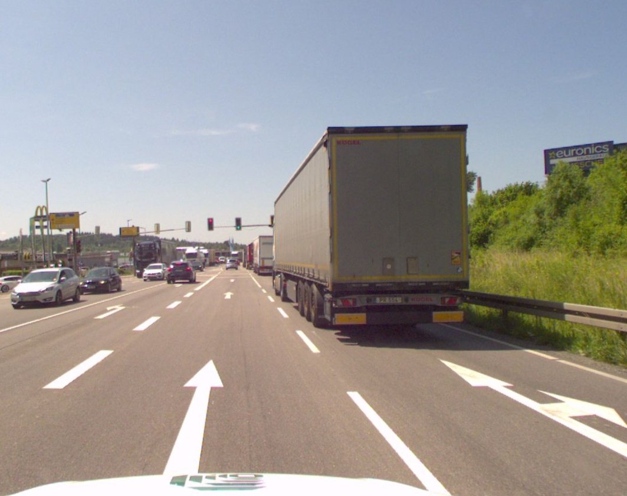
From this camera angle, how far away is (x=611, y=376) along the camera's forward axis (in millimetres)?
8117

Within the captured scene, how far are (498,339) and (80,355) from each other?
7678 mm

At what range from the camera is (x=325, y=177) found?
35.8ft

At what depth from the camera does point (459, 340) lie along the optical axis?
36.3 ft

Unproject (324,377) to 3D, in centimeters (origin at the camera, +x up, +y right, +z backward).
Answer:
(-167, 7, -764)

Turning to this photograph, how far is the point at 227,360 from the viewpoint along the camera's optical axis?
8739 millimetres

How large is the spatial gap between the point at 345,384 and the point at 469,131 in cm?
563

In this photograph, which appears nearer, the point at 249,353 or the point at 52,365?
the point at 52,365

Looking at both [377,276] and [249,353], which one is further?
[377,276]

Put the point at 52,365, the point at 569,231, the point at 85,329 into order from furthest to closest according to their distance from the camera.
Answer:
the point at 569,231 → the point at 85,329 → the point at 52,365

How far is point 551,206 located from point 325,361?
40.6 metres

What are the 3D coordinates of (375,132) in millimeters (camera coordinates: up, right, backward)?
(2019, 985, -10602)

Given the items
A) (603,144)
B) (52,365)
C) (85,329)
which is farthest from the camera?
(603,144)

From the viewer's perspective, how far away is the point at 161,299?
2265cm

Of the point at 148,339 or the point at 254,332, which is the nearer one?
the point at 148,339

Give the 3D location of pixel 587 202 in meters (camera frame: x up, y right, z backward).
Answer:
(2.96, 17.62, -42.36)

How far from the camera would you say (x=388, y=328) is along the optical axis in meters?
13.3

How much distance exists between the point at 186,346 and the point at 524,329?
667 centimetres

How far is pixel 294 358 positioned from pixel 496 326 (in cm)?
582

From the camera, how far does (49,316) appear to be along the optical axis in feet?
51.2

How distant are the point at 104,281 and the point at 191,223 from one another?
134 feet

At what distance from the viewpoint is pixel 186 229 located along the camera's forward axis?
226ft

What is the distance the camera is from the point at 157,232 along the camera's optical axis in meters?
68.5
